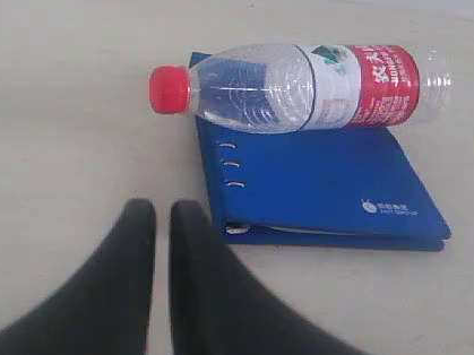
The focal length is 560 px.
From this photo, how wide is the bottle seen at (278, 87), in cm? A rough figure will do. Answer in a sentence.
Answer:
The physical width of the bottle seen at (278, 87) comes out to 5 cm.
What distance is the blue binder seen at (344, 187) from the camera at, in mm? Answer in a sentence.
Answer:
The blue binder seen at (344, 187) appears at a camera distance of 374 mm.
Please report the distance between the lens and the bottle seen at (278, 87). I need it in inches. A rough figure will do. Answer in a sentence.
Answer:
Looking through the camera, the bottle seen at (278, 87) is about 13 in away.
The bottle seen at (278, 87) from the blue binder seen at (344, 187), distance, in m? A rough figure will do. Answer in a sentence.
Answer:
The distance from the bottle seen at (278, 87) to the blue binder seen at (344, 187) is 0.10 m.
